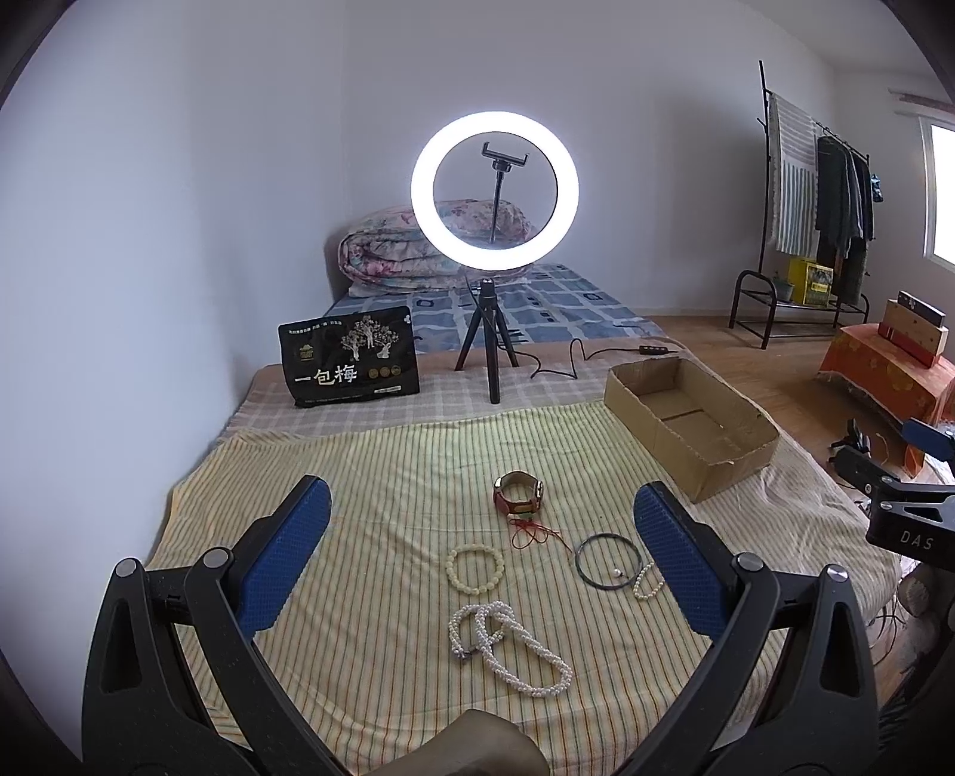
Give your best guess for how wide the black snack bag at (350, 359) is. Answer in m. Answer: 0.148 m
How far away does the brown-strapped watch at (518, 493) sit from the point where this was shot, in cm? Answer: The brown-strapped watch at (518, 493) sits about 41.7 cm away.
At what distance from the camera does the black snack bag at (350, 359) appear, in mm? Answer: About 596 mm.
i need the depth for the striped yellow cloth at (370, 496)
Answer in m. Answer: 0.414 m.
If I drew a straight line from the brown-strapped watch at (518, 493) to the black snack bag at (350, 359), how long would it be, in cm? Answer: About 36.0 cm.
